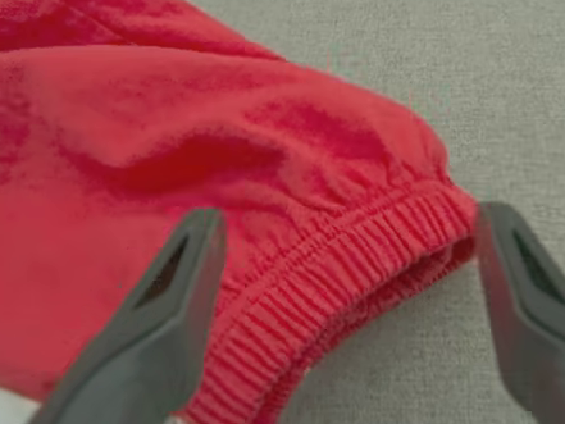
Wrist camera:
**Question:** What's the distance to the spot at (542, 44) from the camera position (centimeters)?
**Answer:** 28.3 centimeters

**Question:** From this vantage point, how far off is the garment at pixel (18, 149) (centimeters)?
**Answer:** 19.9 centimeters

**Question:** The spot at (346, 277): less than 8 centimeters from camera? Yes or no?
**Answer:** no

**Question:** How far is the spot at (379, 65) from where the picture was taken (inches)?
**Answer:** 11.1 inches

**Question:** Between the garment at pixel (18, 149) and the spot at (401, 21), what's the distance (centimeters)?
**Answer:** 19.4 centimeters

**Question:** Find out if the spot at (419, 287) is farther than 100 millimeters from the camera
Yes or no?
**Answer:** yes

